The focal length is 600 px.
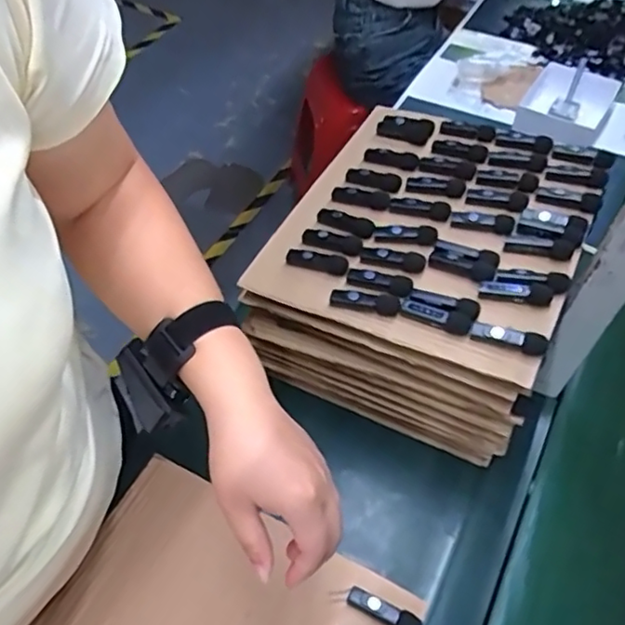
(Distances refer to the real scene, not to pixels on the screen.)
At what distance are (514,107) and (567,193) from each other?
44.0 centimetres

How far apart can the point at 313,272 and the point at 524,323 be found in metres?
0.21

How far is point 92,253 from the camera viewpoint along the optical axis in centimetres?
41.8

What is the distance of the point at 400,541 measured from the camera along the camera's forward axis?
61.7cm

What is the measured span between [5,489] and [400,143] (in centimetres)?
57.9

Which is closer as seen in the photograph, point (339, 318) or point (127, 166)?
point (127, 166)

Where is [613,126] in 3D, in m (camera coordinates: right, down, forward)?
(0.527, -0.326, 1.057)

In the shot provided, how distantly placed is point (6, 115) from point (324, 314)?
0.37 m

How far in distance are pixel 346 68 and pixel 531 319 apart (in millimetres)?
1084

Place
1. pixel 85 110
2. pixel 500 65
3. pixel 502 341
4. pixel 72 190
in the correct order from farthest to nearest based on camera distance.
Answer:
pixel 500 65 → pixel 502 341 → pixel 72 190 → pixel 85 110

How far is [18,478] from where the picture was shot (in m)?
0.33

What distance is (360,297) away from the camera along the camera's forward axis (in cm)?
57.6

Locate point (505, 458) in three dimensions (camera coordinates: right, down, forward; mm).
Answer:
(204, 154, 639)

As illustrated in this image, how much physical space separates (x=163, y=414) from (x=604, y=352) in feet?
1.98

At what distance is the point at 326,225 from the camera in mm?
646

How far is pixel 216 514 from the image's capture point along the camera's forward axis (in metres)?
0.58

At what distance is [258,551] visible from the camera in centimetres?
40.5

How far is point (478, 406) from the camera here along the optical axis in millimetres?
571

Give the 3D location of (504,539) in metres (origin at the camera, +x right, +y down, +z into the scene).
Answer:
(0.197, 0.233, 0.619)

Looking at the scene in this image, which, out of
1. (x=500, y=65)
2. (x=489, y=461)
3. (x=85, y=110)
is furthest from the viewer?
(x=500, y=65)

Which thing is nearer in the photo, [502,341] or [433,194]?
[502,341]

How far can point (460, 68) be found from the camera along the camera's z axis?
1.14 metres

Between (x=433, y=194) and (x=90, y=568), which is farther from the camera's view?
(x=433, y=194)
